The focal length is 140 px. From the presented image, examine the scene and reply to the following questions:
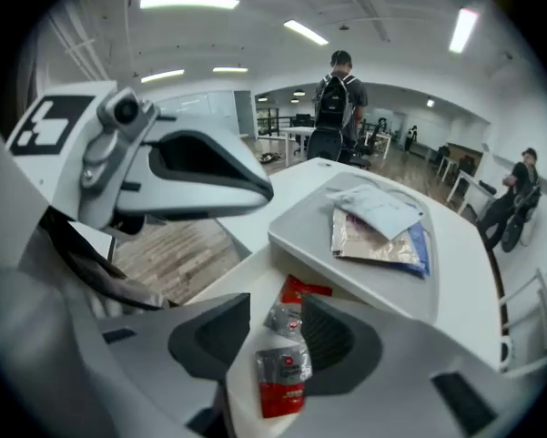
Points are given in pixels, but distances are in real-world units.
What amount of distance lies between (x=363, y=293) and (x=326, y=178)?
1.454 ft

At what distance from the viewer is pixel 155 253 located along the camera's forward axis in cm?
114.5

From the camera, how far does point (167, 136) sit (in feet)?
0.32

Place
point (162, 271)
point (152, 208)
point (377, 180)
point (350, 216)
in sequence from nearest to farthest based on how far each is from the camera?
1. point (152, 208)
2. point (350, 216)
3. point (377, 180)
4. point (162, 271)

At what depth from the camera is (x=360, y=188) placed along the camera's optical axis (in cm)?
16.8

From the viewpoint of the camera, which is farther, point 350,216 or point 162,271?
point 162,271

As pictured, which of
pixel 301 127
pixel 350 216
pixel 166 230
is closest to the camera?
pixel 350 216

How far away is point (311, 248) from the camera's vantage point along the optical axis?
5.21 inches

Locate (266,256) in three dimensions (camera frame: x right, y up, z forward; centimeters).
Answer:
(-0.9, -4.5, 16.1)

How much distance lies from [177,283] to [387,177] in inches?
146.51

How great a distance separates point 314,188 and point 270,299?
344 millimetres

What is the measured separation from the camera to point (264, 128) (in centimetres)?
500.3

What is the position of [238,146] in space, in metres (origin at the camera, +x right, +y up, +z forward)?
(-0.032, 0.065, 0.113)

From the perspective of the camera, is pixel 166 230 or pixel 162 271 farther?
pixel 166 230

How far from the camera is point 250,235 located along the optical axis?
10.38 inches

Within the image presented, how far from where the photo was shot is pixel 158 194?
85 mm

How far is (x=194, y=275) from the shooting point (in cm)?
98.2

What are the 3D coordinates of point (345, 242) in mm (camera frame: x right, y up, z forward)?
(70, -23, 123)

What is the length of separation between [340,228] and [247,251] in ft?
0.57

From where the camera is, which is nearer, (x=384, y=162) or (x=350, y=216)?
(x=350, y=216)

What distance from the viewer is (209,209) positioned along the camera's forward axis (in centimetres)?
10.0

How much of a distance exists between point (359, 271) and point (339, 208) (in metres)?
0.08

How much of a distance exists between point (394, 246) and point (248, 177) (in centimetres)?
15.0
